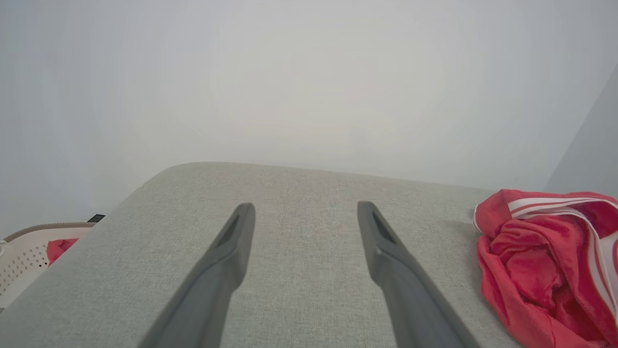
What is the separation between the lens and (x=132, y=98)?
0.60 m

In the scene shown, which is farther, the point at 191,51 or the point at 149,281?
the point at 191,51

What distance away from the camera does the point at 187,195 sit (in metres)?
0.39

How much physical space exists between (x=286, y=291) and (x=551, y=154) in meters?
0.81

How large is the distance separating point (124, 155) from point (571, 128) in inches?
46.57

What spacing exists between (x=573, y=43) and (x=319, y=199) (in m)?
0.67

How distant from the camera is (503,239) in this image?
0.27 m

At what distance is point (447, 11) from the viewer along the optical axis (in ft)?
1.65

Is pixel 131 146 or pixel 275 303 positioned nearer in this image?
pixel 275 303

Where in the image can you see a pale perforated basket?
[11, 263]

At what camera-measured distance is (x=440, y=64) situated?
557 millimetres

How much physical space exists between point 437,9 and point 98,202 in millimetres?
1031

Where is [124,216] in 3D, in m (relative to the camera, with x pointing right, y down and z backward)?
(-0.252, 0.059, -0.349)

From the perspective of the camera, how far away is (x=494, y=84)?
22.83 inches

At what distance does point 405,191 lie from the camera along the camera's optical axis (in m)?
0.43

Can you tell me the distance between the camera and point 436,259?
0.30 m

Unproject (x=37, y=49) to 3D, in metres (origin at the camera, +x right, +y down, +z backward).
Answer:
(-0.614, -0.281, -0.538)
